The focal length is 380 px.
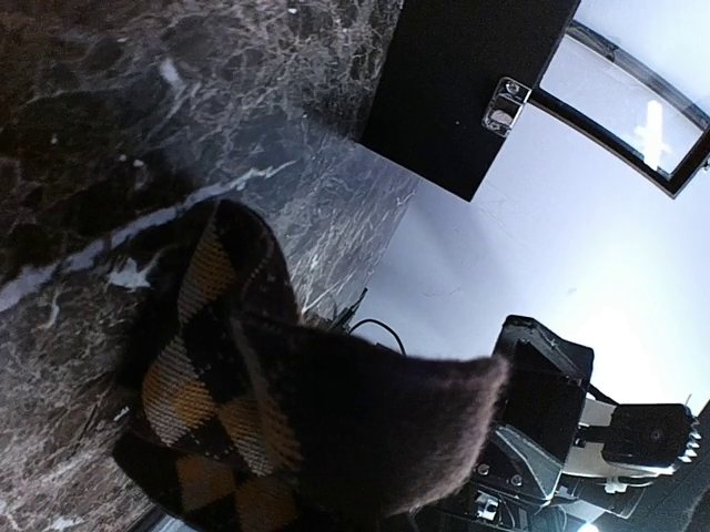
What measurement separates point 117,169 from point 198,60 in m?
0.031

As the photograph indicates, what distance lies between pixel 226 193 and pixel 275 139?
28 millimetres

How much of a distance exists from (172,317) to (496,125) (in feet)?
0.572

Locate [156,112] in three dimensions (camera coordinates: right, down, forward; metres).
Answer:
(-0.043, -0.035, 0.074)

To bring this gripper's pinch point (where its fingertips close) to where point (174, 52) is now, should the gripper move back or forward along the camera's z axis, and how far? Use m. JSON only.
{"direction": "back", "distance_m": 0.025}

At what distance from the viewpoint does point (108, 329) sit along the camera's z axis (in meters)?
0.096

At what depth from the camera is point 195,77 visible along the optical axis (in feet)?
0.257

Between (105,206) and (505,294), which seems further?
(505,294)

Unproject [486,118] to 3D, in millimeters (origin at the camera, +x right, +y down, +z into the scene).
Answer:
(72, -76, 176)

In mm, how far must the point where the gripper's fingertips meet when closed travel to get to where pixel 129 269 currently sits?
82

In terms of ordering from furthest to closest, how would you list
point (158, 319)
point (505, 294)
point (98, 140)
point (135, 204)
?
point (505, 294)
point (158, 319)
point (135, 204)
point (98, 140)

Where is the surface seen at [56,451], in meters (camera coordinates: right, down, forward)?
(-0.095, 0.061, 0.090)

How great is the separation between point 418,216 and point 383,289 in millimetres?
175

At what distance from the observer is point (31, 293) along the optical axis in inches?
2.49

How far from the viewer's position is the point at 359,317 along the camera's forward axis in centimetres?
84.7

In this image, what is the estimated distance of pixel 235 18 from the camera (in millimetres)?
77

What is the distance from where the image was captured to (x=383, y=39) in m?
0.163

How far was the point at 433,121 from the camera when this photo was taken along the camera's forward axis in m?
0.194

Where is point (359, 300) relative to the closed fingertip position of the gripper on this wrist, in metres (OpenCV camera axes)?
(0.029, 0.018, 0.722)

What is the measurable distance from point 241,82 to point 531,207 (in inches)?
28.89

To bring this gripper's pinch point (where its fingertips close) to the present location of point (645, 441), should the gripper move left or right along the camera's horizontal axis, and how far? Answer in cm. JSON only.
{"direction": "right", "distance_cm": 15.2}

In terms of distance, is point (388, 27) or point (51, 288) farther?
point (388, 27)

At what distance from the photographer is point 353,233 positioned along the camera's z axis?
1.180 ft

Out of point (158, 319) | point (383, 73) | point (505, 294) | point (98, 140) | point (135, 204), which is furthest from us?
point (505, 294)

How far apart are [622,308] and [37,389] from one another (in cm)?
92.9

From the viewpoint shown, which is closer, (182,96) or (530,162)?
(182,96)

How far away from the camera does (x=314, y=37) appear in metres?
0.113
